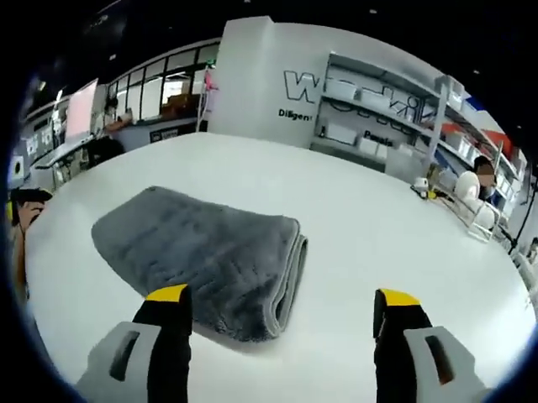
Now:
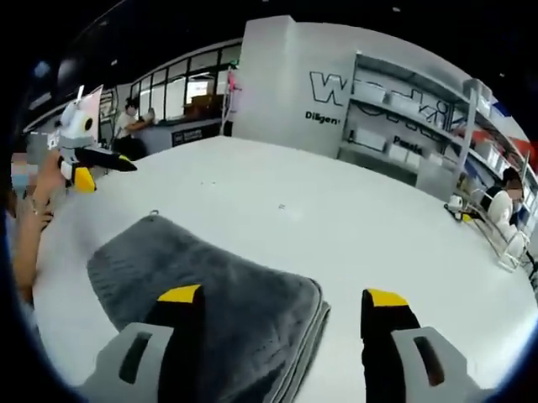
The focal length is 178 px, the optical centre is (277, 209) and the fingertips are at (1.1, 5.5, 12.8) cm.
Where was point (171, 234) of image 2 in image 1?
[173, 197]
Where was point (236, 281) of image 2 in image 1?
[232, 220]
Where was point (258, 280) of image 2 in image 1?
[249, 217]
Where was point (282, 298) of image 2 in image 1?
[269, 225]
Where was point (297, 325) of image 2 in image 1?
[283, 243]
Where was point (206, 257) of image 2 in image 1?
[204, 209]
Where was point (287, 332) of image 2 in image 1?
[276, 246]
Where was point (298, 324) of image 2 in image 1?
[284, 243]
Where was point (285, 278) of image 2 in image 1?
[270, 215]
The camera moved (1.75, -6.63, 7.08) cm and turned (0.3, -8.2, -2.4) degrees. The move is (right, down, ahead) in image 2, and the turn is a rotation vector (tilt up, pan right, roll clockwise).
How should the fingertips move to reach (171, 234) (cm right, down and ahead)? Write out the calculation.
Match in image 1: (173, 197)
Lens distortion: too large to triangulate
Depth by eye ≈ 24.0 cm
Right of the camera ≈ -16.4 cm
Down from the camera ≈ 3.9 cm
From the fingertips = (right, down, depth) − fingertips = (-16.4, 3.9, 24.0) − (1.1, 5.5, 12.8) = (-17.5, -1.6, 11.2) cm
If I closed now, would that point be between the fingertips? no
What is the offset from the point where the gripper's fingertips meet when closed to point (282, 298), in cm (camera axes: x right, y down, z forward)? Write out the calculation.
Match in image 1: (269, 225)
Lens distortion: too large to triangulate
Depth by eye ≈ 16.3 cm
Right of the camera ≈ 0.5 cm
Down from the camera ≈ 9.0 cm
From the fingertips = (right, down, depth) − fingertips = (0.5, 9.0, 16.3) − (1.1, 5.5, 12.8) = (-0.6, 3.5, 3.5) cm
If I closed now, would that point be between the fingertips? no
